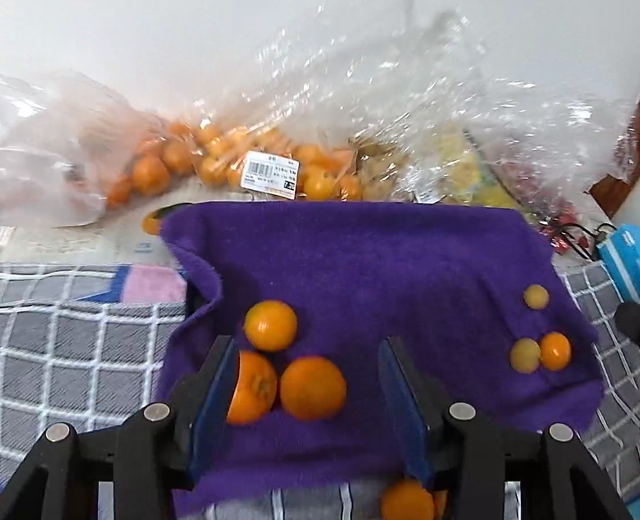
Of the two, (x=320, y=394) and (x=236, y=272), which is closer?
(x=320, y=394)

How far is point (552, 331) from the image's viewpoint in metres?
0.269

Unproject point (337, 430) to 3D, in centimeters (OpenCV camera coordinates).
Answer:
(1.2, 11.0, 20.6)

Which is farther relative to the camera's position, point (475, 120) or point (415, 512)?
point (475, 120)

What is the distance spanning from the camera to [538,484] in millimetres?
55

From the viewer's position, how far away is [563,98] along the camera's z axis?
0.243 meters

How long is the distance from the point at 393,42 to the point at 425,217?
17.7 centimetres

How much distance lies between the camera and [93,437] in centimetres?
6.5

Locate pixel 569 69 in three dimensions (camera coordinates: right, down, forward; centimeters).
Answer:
(35.9, -26.9, 34.6)

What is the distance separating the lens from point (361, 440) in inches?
8.00

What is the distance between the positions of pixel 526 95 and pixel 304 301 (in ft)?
0.946

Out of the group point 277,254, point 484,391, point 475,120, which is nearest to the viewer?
point 484,391

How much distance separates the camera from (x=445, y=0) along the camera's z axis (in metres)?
0.285

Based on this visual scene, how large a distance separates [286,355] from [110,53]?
0.355 m

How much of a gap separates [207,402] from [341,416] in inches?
6.10

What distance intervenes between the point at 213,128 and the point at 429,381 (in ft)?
1.016

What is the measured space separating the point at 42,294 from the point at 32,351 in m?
0.050

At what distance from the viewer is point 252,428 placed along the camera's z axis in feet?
0.646

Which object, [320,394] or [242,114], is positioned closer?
[320,394]

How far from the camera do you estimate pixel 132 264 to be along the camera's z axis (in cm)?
26.2

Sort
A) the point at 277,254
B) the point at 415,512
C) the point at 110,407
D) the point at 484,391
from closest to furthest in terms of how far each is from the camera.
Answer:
the point at 415,512, the point at 110,407, the point at 484,391, the point at 277,254

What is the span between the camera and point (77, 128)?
174 millimetres

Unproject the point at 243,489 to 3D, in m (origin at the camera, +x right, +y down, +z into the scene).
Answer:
(-0.040, 0.121, 0.153)
